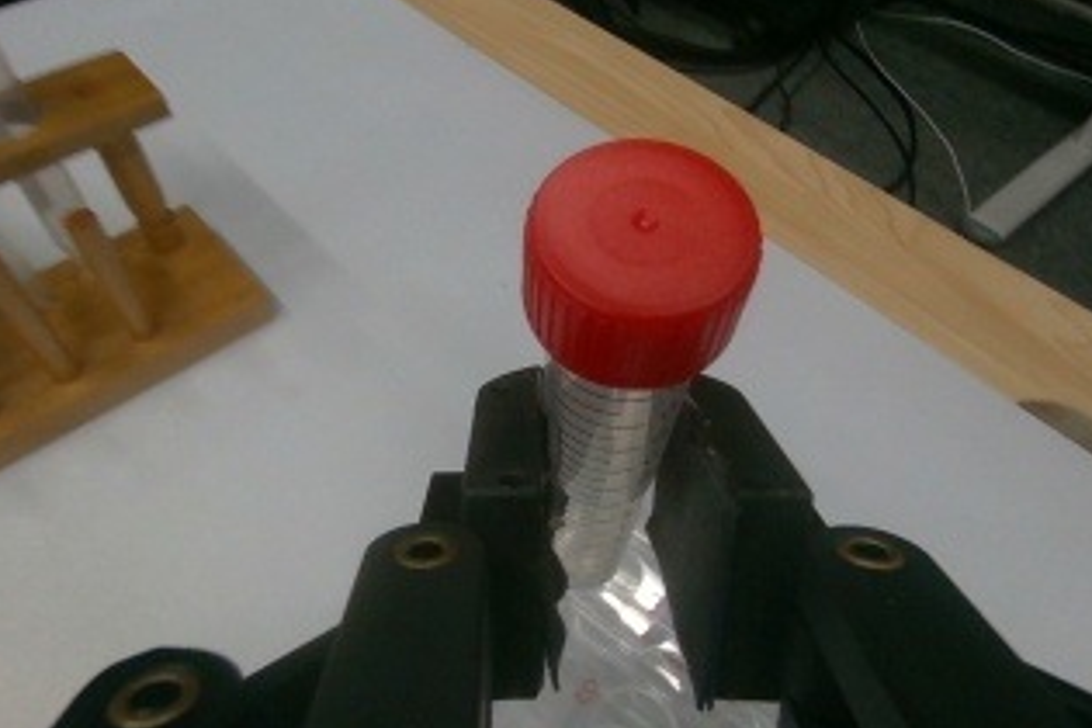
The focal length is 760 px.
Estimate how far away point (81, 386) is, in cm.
26.3
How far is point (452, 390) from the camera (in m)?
0.285
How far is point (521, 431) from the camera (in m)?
0.086
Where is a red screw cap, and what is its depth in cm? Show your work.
Location: (639, 220)
Edges: (643, 140), (643, 386)
Apparent size = 386 - 140 = 246 px
Actual size ≈ 1.8 cm
Distance = focal length * actual size / apparent size = 760 * 1.8 / 246 = 5.6 cm
